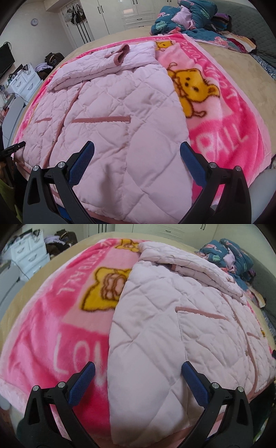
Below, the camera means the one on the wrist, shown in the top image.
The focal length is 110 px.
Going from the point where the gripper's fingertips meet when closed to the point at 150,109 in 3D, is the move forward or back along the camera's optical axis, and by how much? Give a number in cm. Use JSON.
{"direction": "forward", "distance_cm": 5.6}

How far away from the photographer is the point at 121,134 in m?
0.162

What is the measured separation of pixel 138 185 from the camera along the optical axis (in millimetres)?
100

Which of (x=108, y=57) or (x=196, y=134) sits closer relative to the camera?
(x=196, y=134)

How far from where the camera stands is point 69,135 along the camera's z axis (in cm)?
18.4

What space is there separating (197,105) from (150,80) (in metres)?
0.122

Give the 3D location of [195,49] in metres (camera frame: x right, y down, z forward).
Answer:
(0.278, -0.305, 0.386)

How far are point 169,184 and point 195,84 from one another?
23.3 cm

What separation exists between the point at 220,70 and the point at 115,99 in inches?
14.23

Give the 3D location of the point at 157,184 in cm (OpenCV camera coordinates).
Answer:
(2.2, 7.7, 9.4)

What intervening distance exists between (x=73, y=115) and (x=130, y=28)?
267.1 centimetres

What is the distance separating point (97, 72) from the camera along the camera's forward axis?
0.315m

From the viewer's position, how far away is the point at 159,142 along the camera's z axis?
132 mm

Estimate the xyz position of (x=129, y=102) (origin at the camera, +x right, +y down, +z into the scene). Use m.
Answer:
(-0.015, -0.022, 0.208)

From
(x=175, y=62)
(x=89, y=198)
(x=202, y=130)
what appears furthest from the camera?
(x=175, y=62)

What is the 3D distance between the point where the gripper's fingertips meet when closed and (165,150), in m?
0.035

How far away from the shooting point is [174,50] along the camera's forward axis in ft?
1.299

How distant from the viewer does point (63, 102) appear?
0.911ft

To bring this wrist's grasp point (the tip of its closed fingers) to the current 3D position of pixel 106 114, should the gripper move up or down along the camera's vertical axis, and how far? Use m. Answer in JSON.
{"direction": "up", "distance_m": 0.033}

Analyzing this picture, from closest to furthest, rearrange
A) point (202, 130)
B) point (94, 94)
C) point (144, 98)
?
1. point (202, 130)
2. point (144, 98)
3. point (94, 94)

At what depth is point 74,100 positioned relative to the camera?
27.0 cm

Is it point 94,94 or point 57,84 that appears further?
point 57,84

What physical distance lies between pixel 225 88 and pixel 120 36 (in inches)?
48.29

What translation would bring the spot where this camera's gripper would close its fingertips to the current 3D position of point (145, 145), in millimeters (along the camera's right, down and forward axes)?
(10, 6, 4)

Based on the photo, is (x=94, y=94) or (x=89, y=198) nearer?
(x=89, y=198)

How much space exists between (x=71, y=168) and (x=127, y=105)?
0.513 ft

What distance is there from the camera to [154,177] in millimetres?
101
